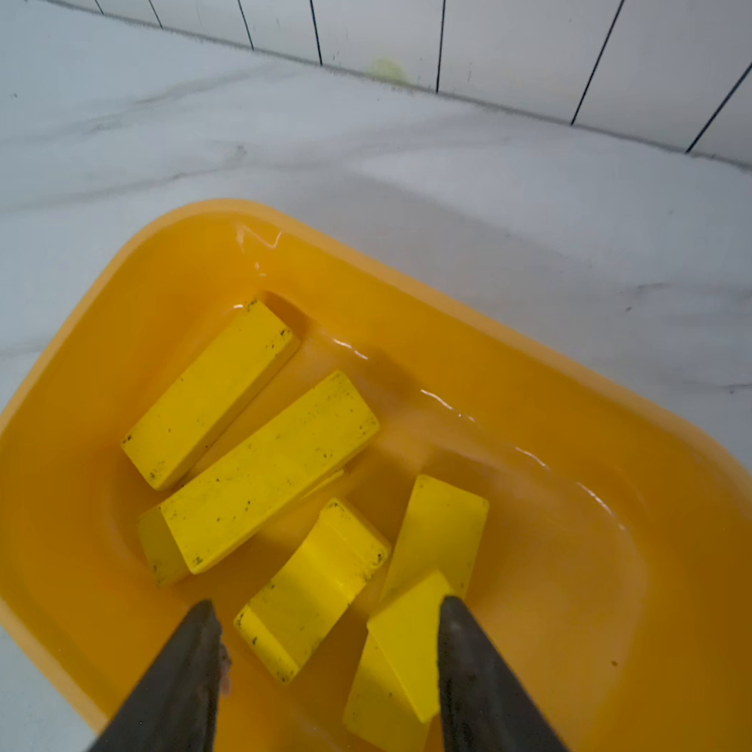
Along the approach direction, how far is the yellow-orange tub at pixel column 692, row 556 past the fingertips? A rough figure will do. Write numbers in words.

five centimetres

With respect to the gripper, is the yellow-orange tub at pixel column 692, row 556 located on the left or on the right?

right

